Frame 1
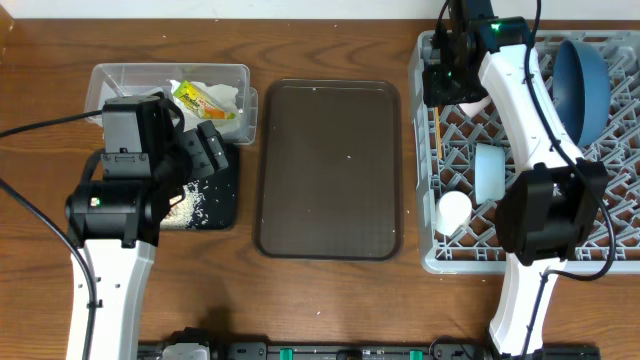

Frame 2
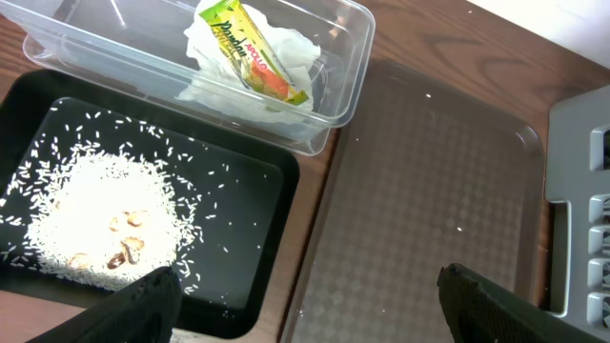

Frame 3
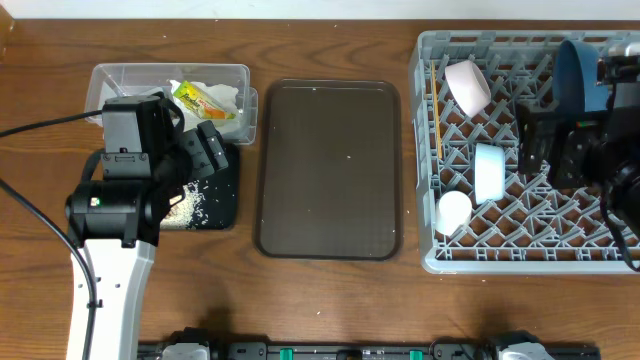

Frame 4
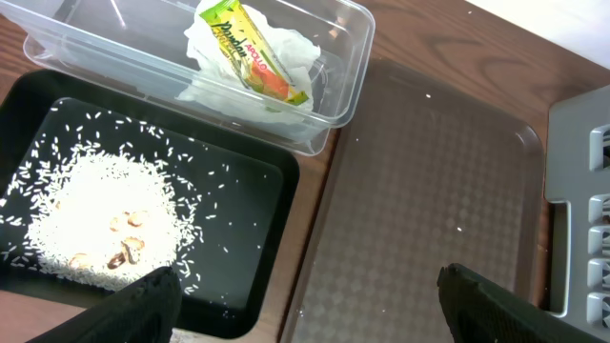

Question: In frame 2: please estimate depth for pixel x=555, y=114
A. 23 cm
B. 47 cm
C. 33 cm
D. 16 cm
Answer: B

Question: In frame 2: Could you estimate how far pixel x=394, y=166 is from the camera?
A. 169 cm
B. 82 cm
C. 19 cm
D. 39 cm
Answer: D

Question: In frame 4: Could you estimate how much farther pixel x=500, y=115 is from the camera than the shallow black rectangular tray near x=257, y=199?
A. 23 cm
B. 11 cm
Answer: B

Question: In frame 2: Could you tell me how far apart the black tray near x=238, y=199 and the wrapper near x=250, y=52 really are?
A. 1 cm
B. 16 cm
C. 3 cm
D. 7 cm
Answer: B

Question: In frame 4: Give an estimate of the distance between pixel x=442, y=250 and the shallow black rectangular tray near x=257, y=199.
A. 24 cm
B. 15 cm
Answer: A

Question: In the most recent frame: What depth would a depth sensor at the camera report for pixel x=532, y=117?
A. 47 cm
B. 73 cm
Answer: A

